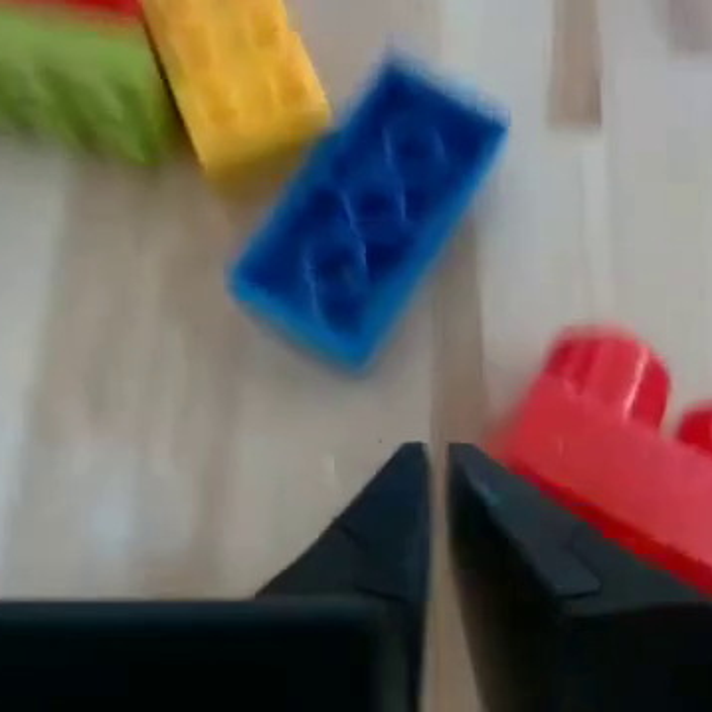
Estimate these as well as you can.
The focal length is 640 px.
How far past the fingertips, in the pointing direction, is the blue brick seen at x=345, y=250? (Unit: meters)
Approx. 0.036 m
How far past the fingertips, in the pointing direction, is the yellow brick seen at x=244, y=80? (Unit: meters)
Approx. 0.056 m
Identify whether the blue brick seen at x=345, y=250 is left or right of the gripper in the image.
Left
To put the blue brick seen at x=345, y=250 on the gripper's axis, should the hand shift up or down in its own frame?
Up
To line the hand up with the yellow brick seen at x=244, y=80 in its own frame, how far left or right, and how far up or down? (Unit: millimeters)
Left: 41 mm, then up: 66 mm
